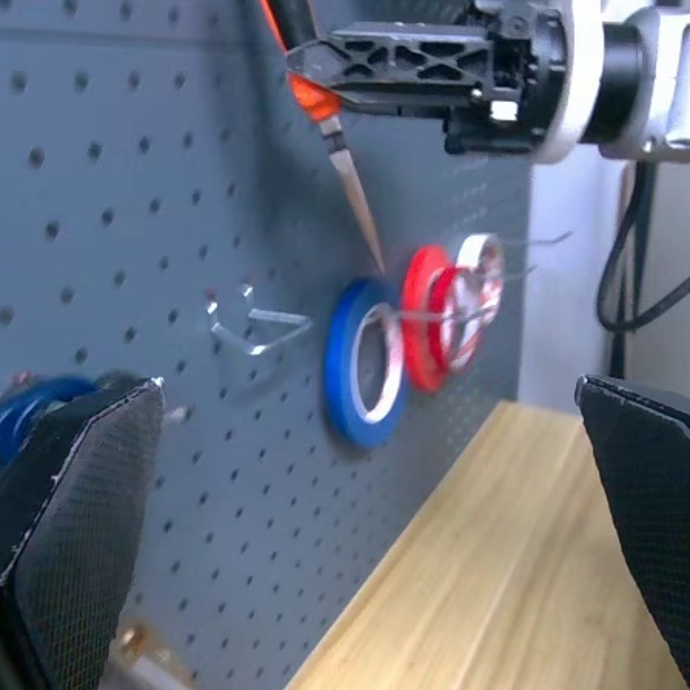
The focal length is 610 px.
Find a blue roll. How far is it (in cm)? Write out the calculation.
Pixel: (365, 304)
Endpoints: (359, 281), (368, 447)
Span in pixels = √((368 − 359)² + (447 − 281)²) = 166 px
Actual span ≈ 11.0 cm
Depth = focal length × actual span ÷ span in pixels = 610 × 11.0 ÷ 166 = 40.4 cm
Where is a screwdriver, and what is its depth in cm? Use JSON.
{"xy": [287, 25], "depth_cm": 22.6}
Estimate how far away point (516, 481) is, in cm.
58.9
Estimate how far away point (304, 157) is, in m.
0.321
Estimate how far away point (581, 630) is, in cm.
42.4
